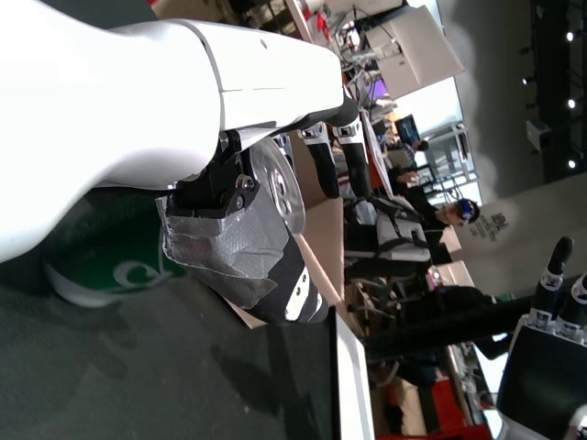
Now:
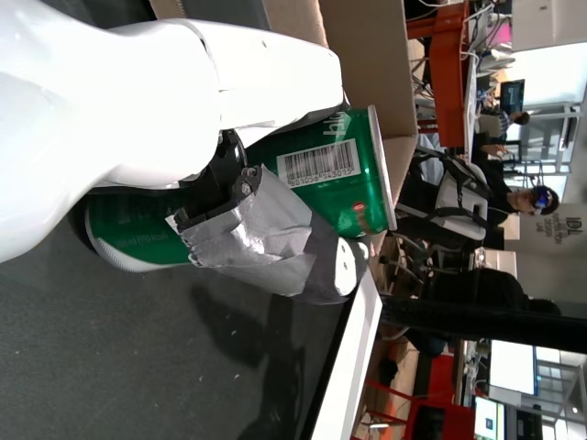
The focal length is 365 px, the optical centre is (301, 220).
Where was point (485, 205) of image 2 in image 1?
[420, 228]
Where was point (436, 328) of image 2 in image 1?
[416, 350]
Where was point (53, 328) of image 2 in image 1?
out of view
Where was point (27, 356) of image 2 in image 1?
out of view
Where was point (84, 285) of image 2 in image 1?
[123, 398]
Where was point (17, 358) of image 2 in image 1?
out of view
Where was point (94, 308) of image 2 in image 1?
[135, 416]
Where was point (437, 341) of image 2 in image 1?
[428, 368]
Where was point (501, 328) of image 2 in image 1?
[467, 329]
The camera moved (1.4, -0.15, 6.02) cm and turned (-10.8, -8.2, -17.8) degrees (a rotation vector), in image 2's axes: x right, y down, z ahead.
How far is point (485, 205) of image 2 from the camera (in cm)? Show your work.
In image 1: (420, 228)
Lens distortion: small
Without the rotation = (420, 228) rotated by (10.8, 8.2, 17.8) degrees = (483, 205)
Parallax in x = 483 - 485 = -2 px, too small to triangulate
Depth by eye: about 185.3 cm
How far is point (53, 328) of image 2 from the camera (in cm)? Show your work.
In image 1: out of view, so can't triangulate
Depth by eye: about 16.5 cm
